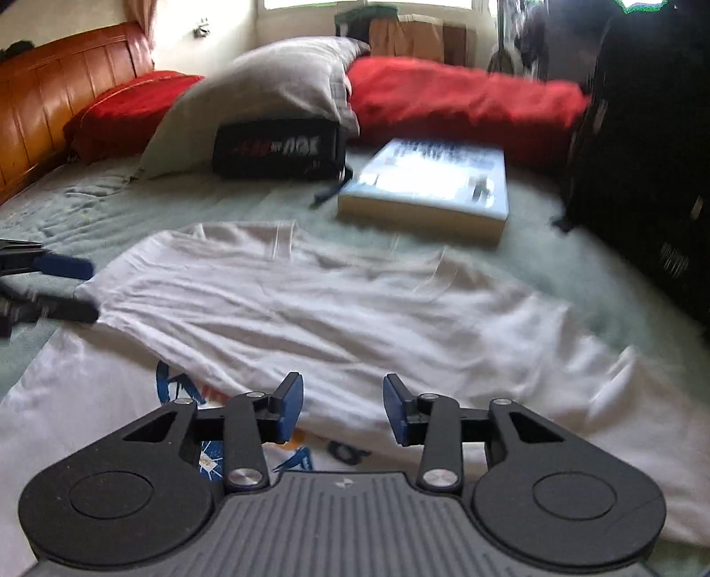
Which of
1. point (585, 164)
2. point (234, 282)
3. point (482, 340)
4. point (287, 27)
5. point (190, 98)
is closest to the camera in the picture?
point (482, 340)

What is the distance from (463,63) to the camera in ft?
4.01

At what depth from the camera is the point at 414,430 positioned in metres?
0.09

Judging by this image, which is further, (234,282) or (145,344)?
(234,282)

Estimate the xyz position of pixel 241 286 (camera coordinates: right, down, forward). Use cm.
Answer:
(-8.1, -1.5, 25.5)

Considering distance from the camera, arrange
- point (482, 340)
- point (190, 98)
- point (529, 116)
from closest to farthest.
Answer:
point (482, 340)
point (529, 116)
point (190, 98)

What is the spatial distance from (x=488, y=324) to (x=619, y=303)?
17.7 cm

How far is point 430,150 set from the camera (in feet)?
1.50

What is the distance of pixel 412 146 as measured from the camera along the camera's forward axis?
47.8cm

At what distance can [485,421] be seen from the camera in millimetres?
86

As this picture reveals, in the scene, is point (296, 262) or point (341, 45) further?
point (341, 45)

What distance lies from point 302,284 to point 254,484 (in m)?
0.21

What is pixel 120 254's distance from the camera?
326 millimetres

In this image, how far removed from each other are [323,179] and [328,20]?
2152 mm

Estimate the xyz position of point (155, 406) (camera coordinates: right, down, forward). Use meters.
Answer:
(-0.117, 0.063, 0.175)

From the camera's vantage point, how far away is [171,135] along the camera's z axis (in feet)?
1.64

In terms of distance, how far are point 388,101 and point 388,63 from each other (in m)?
0.28

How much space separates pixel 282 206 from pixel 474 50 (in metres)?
1.65

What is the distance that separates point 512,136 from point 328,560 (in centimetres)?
60.3

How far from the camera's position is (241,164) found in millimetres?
450

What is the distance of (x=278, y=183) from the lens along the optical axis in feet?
1.41

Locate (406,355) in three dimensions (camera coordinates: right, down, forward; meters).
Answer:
(0.038, 0.030, 0.194)
